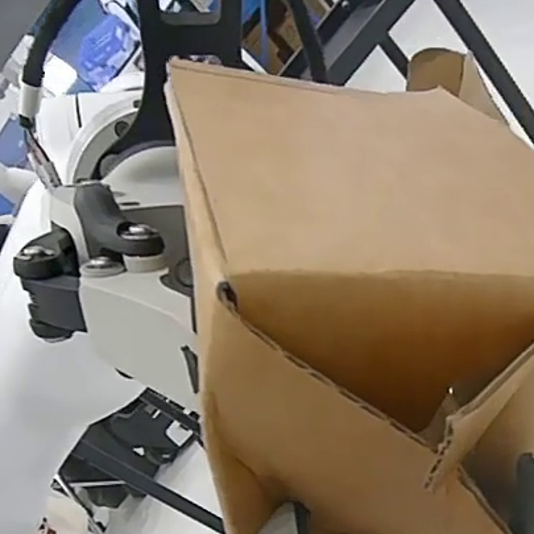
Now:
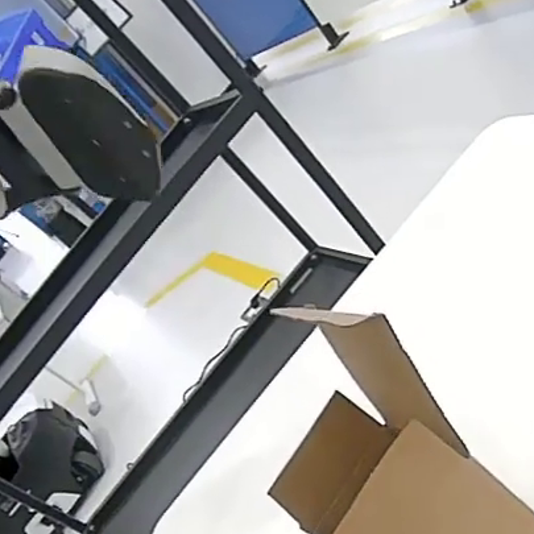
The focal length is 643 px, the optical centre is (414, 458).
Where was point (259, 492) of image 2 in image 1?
hidden
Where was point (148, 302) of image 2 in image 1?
hidden
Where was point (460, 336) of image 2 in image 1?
out of view
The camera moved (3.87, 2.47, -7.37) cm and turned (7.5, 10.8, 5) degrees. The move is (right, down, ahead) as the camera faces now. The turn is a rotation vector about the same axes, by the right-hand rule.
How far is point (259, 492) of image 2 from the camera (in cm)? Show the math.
Same point in image 1: hidden, so can't triangulate
Depth by eye ≈ 57.9 cm
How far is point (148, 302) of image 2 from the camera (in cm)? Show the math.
Same point in image 1: hidden, so can't triangulate
Depth by eye ≈ 286.8 cm
